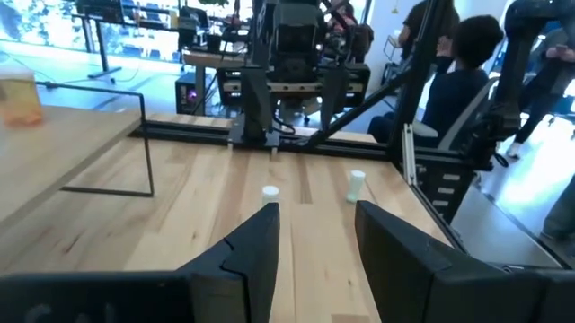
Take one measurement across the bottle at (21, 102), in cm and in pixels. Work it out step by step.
Real size ≈ 7.5 cm
Edges: (21, 65), (21, 126)
Apparent size = 126 - 65 = 61 px
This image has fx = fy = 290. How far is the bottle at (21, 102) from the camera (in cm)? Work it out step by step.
Depth = focal length × real size / apparent size = 290 × 7.5 / 61 = 35.7 cm
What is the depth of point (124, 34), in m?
3.78
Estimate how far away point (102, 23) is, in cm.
371.4
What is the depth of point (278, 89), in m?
0.35
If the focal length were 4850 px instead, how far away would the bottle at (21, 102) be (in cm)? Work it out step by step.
Depth = focal length × real size / apparent size = 4850 × 7.5 / 61 = 596.3 cm
